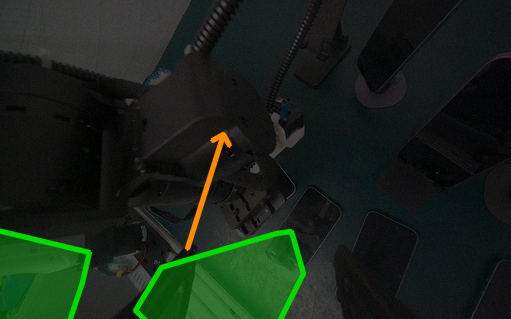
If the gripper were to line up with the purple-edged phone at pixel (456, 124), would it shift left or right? Right, judging by the image.
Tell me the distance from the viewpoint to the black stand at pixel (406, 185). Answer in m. Roughly 0.284 meters from the viewpoint.
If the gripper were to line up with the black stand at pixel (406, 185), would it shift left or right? I'd say right.
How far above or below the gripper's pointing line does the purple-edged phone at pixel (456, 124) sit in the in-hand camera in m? Offset is 0.028 meters up.
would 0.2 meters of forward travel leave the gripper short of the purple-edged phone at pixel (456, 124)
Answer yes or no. no
